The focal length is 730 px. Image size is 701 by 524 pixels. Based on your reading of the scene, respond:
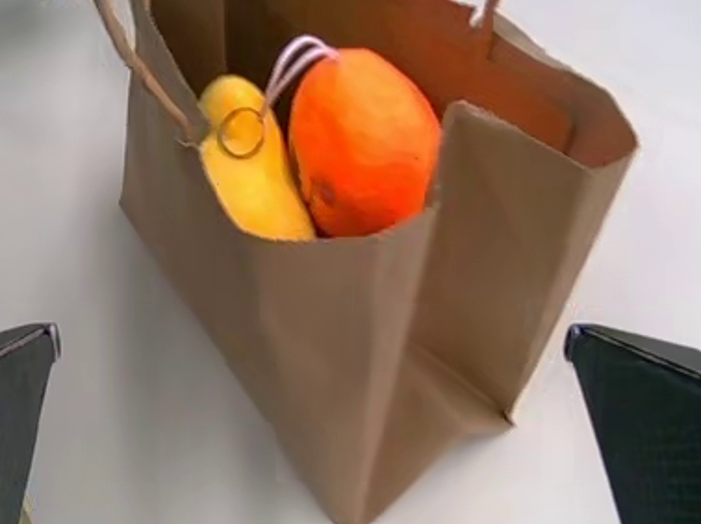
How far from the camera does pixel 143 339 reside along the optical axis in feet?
0.954

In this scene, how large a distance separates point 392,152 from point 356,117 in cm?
1.6

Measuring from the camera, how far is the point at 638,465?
0.088m

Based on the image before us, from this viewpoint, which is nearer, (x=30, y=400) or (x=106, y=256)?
(x=30, y=400)

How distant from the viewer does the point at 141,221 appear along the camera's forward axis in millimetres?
308

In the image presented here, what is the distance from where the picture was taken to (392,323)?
183mm

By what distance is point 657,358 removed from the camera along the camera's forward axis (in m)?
0.087

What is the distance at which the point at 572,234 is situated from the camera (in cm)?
20.2

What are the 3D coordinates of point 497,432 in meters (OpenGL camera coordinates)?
(0.053, -0.062, -0.272)

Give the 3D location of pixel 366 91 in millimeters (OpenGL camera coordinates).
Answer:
(4, 54, -236)

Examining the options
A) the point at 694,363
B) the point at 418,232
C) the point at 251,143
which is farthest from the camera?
the point at 251,143

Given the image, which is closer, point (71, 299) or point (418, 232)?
point (418, 232)

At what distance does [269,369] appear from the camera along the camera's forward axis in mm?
236

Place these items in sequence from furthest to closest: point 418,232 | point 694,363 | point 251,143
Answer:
point 251,143
point 418,232
point 694,363

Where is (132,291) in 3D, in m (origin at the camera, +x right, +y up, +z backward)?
(-0.093, -0.013, -0.305)

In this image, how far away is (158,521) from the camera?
0.245 m

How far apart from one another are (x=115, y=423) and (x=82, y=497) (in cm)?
3.0

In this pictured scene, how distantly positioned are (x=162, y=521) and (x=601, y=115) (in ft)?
0.618

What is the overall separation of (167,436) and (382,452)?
0.079 meters

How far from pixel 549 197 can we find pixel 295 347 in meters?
0.080

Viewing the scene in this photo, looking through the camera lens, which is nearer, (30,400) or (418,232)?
(30,400)

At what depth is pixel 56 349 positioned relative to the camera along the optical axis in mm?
104

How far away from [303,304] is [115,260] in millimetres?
155
